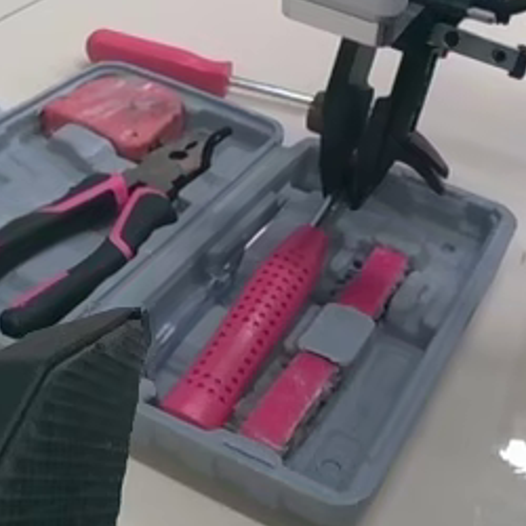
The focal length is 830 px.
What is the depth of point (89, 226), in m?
0.350
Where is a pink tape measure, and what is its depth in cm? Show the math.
Pixel: (116, 108)
Opposite edges: (63, 95), (181, 133)
Size in the image = sqrt((181 - 63)^2 + (133 - 95)^2) = 124 px
Real size: about 6.1 cm
Depth = focal length * real size / size in the image = 830 * 6.1 / 124 = 40.8 cm
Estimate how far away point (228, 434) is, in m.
0.271
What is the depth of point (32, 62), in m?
0.474
